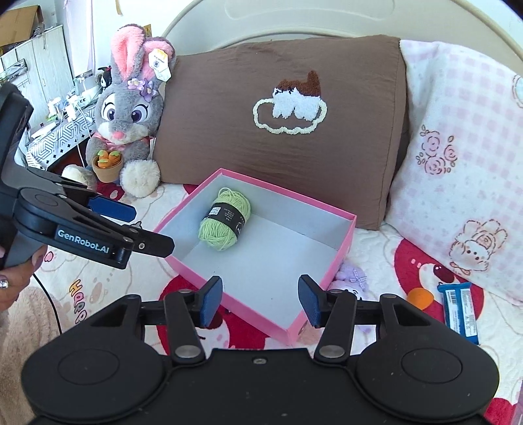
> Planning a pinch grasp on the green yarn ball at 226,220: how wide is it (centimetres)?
7.3 cm.
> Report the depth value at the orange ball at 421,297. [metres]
0.319 m.
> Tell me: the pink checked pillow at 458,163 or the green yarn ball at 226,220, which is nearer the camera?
The pink checked pillow.
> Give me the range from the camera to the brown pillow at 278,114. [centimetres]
41.0 cm.
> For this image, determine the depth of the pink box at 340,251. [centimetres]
32.1 cm.
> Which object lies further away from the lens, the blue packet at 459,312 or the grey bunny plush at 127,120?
The grey bunny plush.
